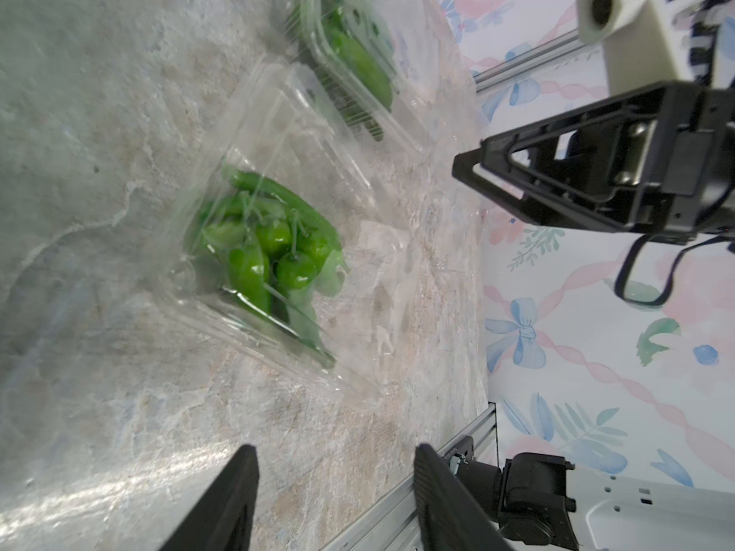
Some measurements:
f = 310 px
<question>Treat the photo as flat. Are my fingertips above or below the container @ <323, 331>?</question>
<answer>below</answer>
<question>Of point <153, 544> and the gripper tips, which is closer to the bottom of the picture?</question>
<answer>point <153, 544></answer>
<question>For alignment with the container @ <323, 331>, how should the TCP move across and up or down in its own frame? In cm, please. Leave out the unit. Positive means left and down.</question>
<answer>1.1, 6.0</answer>
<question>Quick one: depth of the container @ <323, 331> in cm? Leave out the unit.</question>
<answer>25.2</answer>
